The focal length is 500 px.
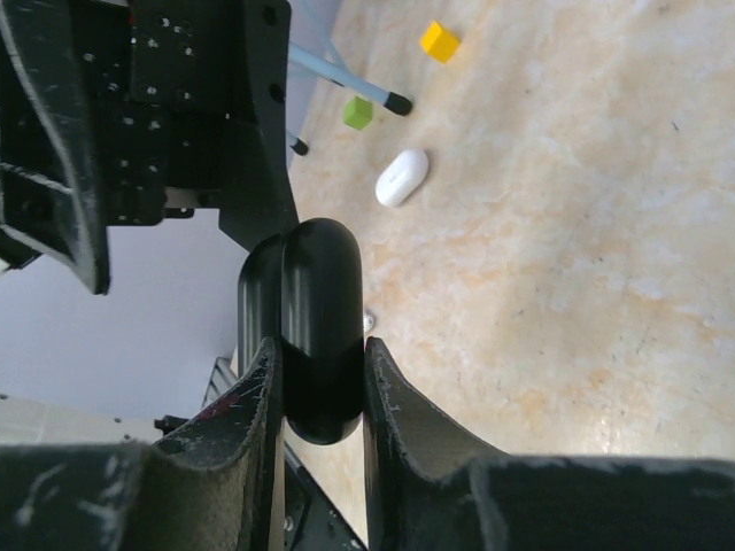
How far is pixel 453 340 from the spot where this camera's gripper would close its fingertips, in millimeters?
262

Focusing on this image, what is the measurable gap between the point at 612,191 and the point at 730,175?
0.207 ft

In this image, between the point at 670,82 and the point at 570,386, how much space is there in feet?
0.63

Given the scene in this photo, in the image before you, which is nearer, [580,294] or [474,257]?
[580,294]

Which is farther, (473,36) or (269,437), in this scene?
(473,36)

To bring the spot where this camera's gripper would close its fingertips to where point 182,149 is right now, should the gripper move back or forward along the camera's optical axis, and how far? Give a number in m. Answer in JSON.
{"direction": "forward", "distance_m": 0.060}

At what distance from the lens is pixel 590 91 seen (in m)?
0.35

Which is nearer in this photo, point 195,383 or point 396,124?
point 396,124

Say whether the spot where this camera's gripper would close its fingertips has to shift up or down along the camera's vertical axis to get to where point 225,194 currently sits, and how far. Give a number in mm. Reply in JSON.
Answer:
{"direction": "up", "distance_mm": 56}

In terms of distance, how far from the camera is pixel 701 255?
0.867ft

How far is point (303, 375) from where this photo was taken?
0.13 metres

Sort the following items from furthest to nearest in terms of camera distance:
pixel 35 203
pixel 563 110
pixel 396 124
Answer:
pixel 396 124 > pixel 563 110 > pixel 35 203

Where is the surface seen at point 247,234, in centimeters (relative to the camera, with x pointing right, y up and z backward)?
(-4.7, 1.6, -19.4)

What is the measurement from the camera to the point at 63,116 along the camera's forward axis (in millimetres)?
146

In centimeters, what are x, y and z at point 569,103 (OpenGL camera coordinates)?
(14.3, 12.2, -35.9)

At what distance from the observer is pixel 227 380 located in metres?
0.78

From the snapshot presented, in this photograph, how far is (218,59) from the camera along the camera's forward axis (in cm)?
20.0

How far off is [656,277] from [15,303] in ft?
2.50

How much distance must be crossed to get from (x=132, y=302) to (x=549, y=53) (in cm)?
65.5

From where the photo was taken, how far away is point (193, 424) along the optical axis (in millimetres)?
83

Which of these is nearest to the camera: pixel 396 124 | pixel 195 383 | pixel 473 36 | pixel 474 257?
pixel 474 257

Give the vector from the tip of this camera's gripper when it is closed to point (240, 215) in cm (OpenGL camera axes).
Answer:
(-4.1, 4.6, -5.0)

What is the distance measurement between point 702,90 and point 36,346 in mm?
809

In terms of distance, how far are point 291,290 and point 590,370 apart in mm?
228

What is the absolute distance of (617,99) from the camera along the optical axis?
32.8 cm

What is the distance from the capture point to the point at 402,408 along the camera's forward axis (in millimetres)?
92

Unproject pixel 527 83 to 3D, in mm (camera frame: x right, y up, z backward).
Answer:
(126, 152, -398)
